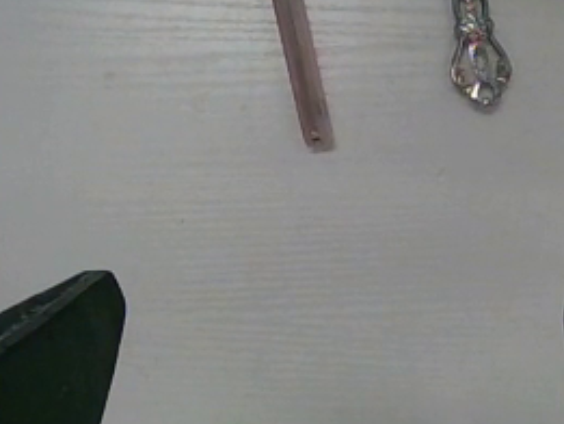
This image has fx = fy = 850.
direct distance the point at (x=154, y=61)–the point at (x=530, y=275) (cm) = 15
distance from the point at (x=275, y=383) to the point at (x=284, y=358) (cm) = 1
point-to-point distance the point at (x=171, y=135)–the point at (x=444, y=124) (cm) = 9
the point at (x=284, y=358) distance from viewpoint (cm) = 29
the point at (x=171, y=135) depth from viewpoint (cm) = 30
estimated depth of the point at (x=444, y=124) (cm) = 29
